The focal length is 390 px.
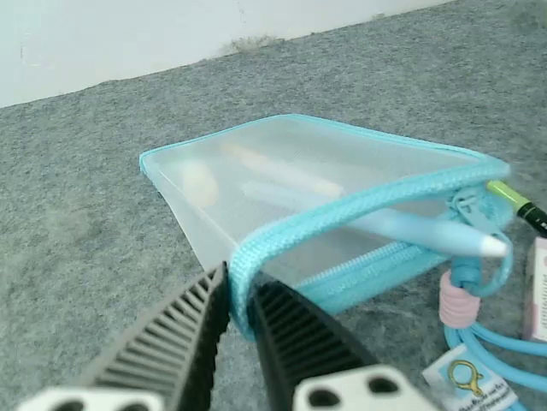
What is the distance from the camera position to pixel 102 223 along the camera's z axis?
0.26 meters

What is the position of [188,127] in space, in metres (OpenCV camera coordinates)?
(-0.071, -0.067, 0.326)

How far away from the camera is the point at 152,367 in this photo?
8.0 centimetres

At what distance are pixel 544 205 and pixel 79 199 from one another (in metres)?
0.30

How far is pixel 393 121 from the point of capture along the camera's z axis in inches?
11.40

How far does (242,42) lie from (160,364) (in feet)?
1.27

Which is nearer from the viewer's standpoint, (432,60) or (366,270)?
(366,270)

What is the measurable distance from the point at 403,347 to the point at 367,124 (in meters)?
0.17

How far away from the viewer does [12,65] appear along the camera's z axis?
1.214ft

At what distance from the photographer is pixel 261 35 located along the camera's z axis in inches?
16.05

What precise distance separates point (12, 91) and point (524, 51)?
1.553 ft

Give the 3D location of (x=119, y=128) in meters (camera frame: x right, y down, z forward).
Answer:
(-0.133, -0.068, 0.336)

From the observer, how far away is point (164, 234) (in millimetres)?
247

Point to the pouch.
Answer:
(317, 166)

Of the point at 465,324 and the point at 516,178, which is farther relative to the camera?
the point at 516,178

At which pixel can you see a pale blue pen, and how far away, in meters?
(402, 226), 0.132 meters

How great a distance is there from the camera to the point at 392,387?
2.83 inches

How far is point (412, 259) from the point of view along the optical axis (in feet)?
0.43

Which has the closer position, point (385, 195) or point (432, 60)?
point (385, 195)
